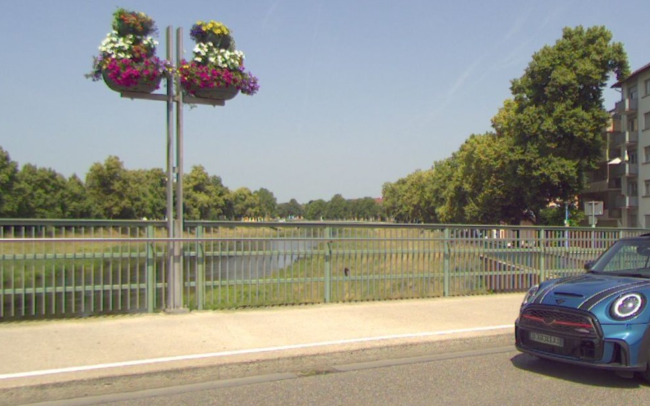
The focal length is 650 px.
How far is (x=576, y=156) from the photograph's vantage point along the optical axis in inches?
2040

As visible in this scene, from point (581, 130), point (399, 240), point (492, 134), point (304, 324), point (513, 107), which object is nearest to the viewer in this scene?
point (304, 324)

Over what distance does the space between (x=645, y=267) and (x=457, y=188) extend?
65.3m

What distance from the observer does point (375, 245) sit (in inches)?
443

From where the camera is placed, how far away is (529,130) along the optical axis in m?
53.9

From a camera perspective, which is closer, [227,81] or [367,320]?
[367,320]

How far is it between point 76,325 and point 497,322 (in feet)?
17.7

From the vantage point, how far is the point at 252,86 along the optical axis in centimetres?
999

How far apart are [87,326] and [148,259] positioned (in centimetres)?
152

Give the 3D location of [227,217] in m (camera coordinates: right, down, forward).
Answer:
(-1.47, 0.22, 10.10)

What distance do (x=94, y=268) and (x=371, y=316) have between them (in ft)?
12.5

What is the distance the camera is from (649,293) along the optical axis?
20.8 feet

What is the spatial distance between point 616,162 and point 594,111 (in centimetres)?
900

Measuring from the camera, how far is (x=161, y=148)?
956cm

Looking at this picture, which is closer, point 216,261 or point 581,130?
point 216,261

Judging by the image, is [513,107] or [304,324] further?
[513,107]

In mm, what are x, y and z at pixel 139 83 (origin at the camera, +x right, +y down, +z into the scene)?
(-2541, -1594, 9348)

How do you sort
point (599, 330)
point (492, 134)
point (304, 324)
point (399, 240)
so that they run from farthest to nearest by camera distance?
1. point (492, 134)
2. point (399, 240)
3. point (304, 324)
4. point (599, 330)

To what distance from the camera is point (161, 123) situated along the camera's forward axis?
31.8 ft

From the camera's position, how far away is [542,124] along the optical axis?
5152 cm

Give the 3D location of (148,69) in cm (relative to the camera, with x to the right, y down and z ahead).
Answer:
(-236, -173, 911)

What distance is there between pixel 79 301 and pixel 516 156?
1909 inches

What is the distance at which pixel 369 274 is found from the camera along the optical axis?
11216 mm
